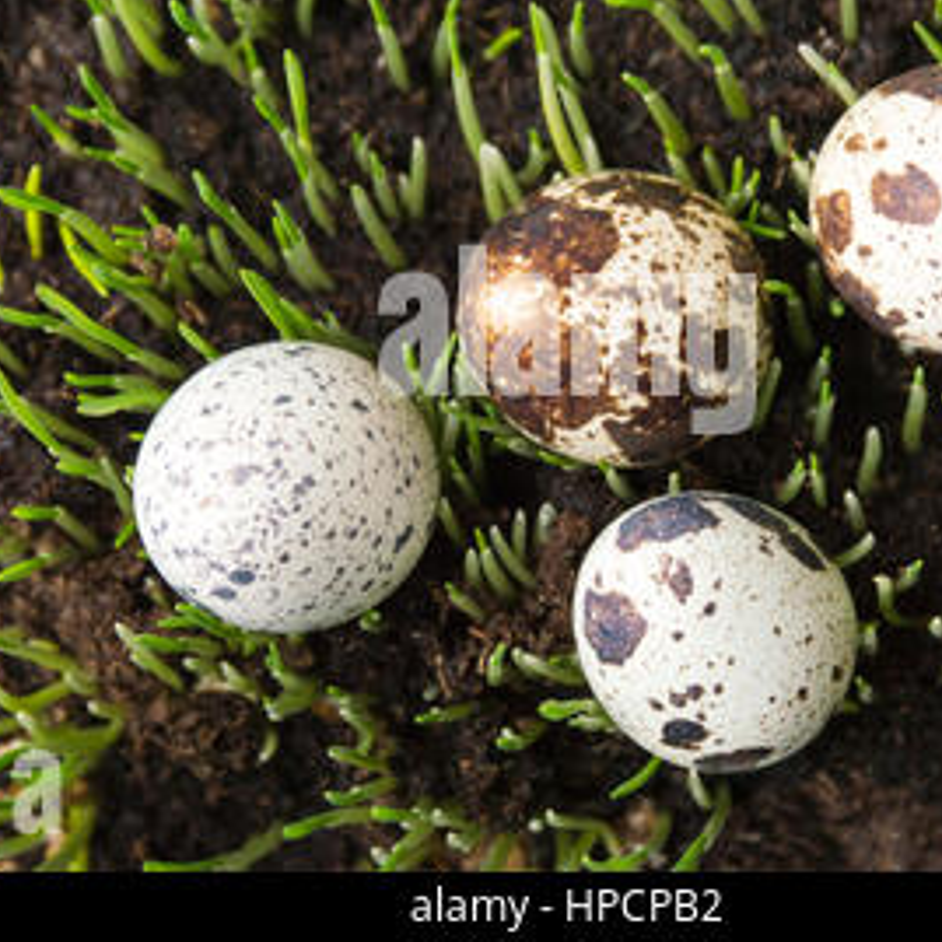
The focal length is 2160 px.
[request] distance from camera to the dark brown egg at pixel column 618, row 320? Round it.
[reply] The depth is 19 centimetres.
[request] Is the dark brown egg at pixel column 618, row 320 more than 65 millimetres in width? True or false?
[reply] False
